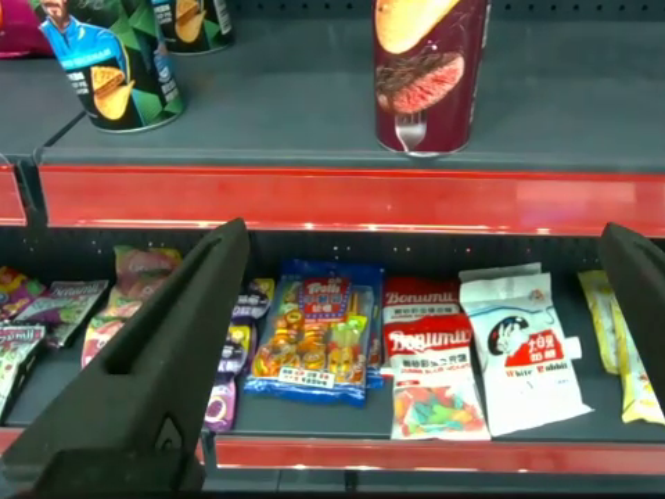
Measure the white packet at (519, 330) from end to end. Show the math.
Real size ~ 21.1 cm
Endpoints: (507, 277), (541, 424)
Apparent size = sqrt((541 - 507)**2 + (424 - 277)**2) = 151 px
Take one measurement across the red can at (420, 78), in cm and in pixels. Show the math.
Real size ~ 5.9 cm
Endpoints: (376, 78), (475, 78)
Apparent size = 475 - 376 = 99 px
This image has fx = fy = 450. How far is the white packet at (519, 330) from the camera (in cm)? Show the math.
Depth = focal length * real size / apparent size = 450 * 21.1 / 151 = 62.9 cm
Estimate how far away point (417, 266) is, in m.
0.77
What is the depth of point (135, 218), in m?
0.29
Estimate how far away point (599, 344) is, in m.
0.67
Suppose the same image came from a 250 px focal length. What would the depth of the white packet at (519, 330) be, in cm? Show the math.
Depth = focal length * real size / apparent size = 250 * 21.1 / 151 = 34.9 cm
